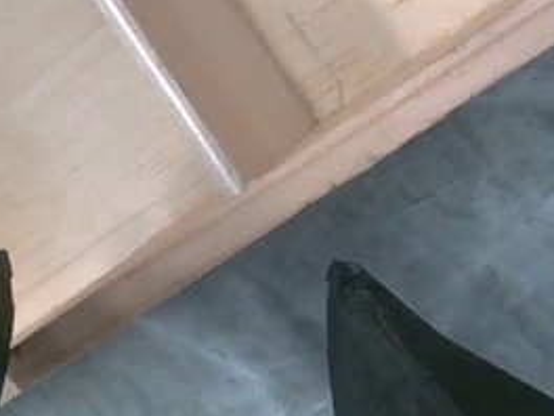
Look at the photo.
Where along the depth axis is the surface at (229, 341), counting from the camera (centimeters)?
I'd estimate 19 centimeters.
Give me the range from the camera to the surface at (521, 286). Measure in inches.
Looks like 7 inches.
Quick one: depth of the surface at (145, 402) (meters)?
Roughly 0.20 meters from the viewpoint.
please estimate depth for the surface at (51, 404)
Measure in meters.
0.21 meters from the camera.
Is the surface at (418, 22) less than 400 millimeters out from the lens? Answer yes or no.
Yes.
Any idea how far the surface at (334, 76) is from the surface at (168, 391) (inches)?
Around 3 inches, point to point.
